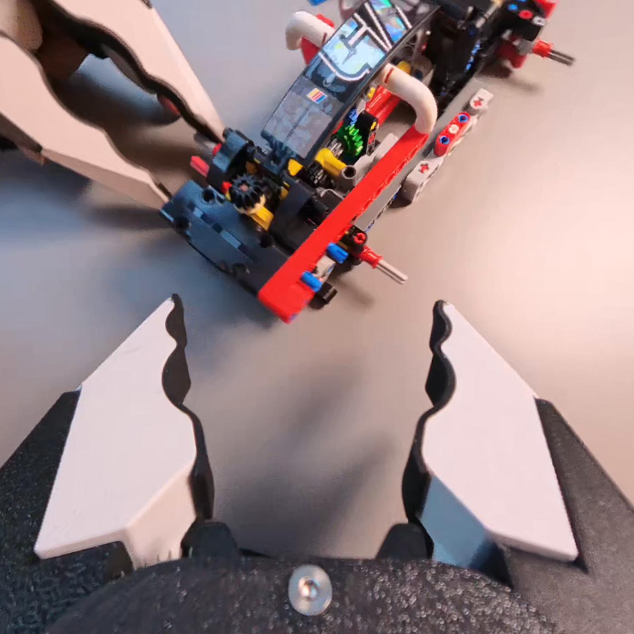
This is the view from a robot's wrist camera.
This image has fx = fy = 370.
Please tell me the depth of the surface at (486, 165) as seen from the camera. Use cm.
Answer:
21.0 cm.
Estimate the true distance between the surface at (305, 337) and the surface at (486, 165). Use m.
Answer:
0.139 m.
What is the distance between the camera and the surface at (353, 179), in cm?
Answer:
16.7 cm.
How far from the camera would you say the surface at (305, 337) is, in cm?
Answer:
18.8 cm.
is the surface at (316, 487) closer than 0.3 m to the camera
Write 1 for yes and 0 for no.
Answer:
1
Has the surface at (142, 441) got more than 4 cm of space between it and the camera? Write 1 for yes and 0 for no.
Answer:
1
